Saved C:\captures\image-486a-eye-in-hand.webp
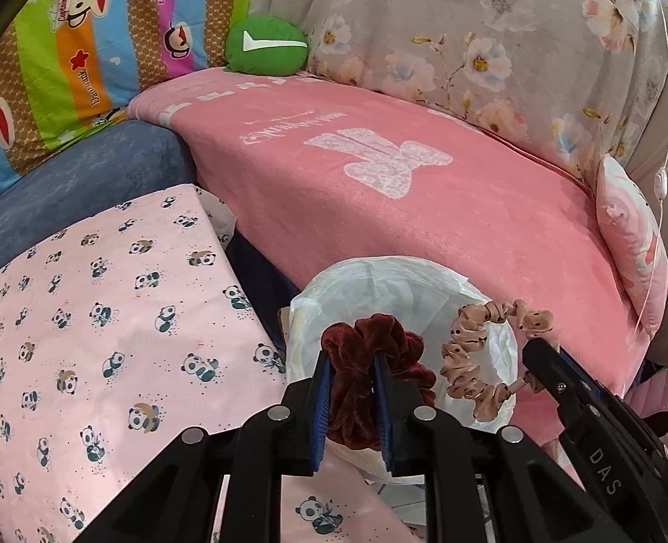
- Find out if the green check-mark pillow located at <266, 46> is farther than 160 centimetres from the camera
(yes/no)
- No
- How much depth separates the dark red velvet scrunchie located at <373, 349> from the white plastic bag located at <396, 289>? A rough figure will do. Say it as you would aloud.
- Twenty-six centimetres
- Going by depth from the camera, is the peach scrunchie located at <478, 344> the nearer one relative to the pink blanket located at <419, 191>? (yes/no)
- Yes
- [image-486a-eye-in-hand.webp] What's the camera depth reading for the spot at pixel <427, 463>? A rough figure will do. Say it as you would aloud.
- Six centimetres
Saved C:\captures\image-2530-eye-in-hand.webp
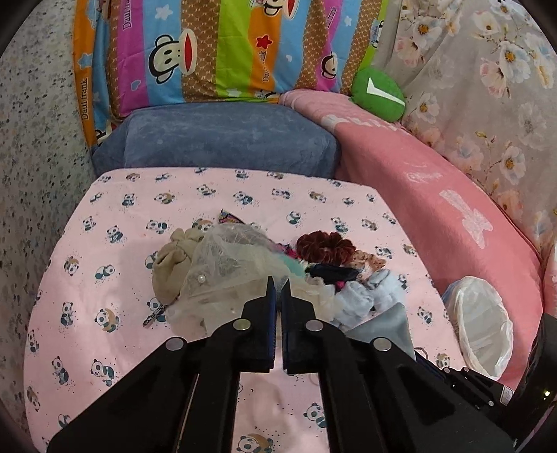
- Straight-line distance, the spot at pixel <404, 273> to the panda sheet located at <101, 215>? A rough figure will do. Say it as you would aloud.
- Fifty-five centimetres
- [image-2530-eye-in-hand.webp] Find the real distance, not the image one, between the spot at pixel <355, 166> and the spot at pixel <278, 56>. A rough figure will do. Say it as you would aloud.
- Fifty-eight centimetres
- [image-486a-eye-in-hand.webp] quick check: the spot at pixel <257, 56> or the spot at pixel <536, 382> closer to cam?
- The spot at pixel <536, 382>
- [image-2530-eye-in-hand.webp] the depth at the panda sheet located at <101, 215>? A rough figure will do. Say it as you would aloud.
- Twenty-nine centimetres
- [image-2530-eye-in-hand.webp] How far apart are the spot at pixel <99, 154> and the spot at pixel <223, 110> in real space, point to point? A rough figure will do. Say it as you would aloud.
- Fifty-three centimetres
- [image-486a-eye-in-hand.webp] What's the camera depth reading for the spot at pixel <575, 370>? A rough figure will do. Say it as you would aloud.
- Ten centimetres
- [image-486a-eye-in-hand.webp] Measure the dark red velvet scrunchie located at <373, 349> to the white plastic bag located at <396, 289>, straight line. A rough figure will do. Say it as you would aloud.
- Twenty-six centimetres
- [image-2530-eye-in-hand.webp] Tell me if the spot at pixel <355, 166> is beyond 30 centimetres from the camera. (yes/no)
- Yes
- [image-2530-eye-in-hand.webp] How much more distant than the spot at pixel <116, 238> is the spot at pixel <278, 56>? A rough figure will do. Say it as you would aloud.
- Forty-six centimetres
